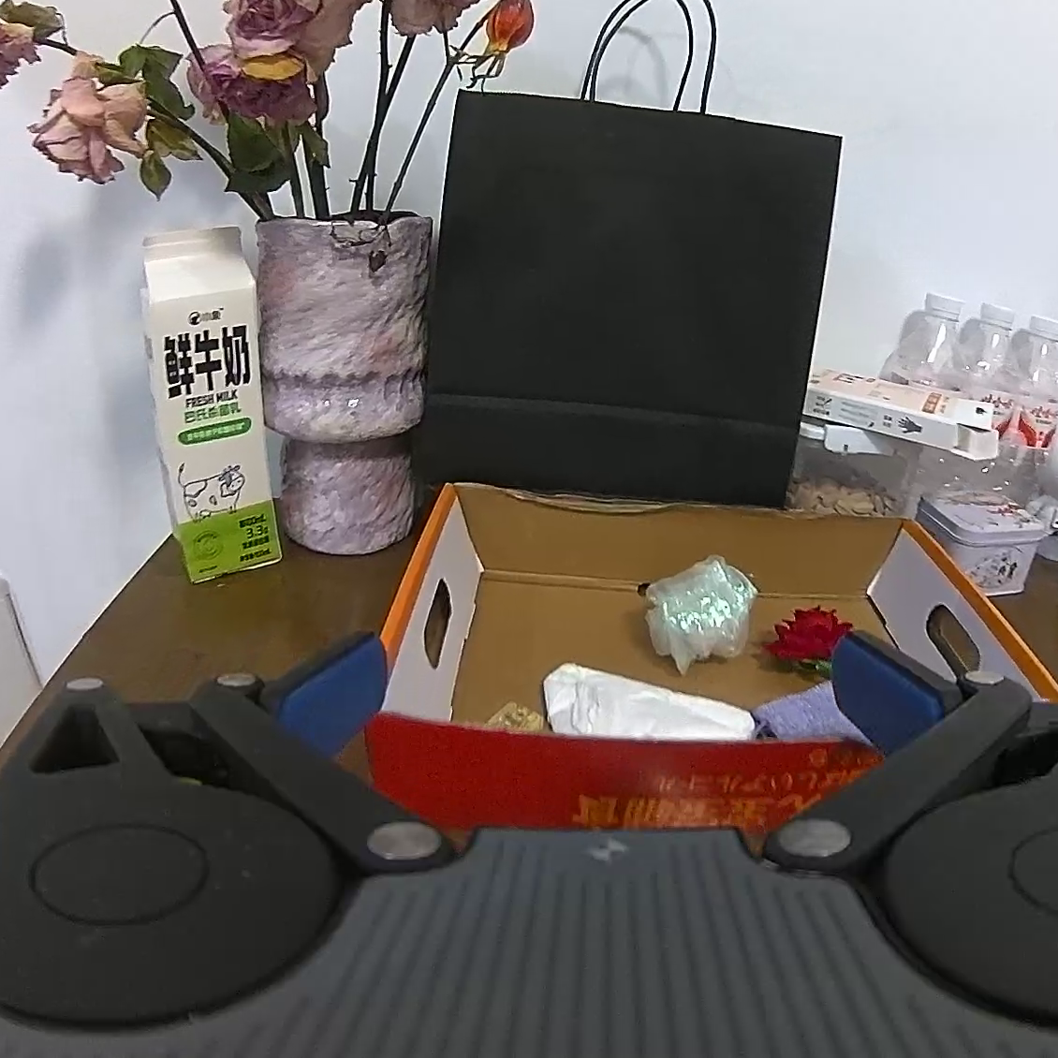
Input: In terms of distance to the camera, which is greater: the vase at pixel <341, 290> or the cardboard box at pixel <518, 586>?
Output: cardboard box
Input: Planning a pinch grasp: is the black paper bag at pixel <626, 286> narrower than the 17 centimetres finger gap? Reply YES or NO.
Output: NO.
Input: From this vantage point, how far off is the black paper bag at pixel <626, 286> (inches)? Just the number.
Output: 17.3
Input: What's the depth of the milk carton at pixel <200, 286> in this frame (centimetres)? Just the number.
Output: 37.3
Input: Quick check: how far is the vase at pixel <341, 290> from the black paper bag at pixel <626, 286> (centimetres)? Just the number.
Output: 18.3
